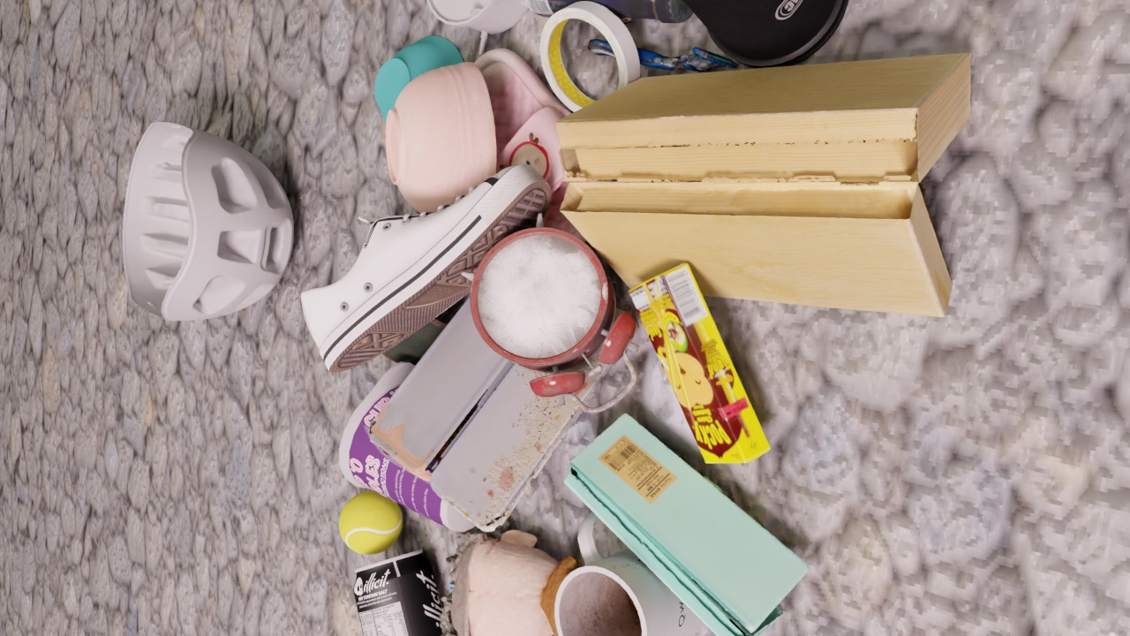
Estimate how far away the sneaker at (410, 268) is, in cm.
69.0
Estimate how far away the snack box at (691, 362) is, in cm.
60.5
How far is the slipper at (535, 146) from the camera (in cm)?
72.7
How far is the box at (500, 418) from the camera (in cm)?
69.3
